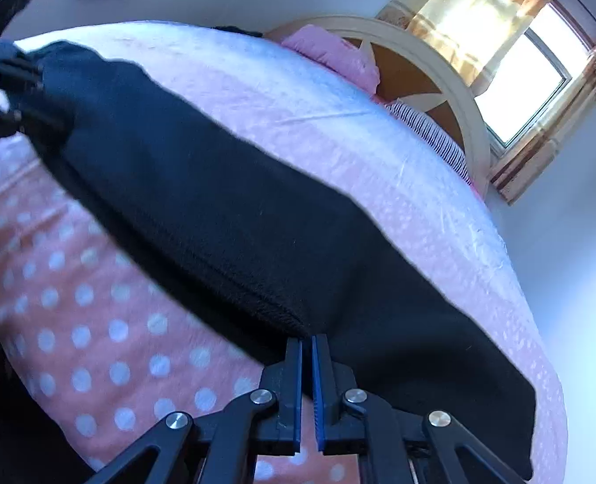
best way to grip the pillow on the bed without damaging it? gently, by a soft edge
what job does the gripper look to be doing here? It seems to be folding or straightening a dark piece of clothing on a bed.
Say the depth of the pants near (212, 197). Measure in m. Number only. 0.168
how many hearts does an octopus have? An octopus has three hearts.
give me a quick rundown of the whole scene A bedroom seen at a tilt, with a bed that has a curved wooden headboard and pillows near it. The bedding is pink and pale, partly polka-dotted, and a dark piece of fabric lies across it in front of black gripper jaws. A bright window with patterned curtains is at the upper right.
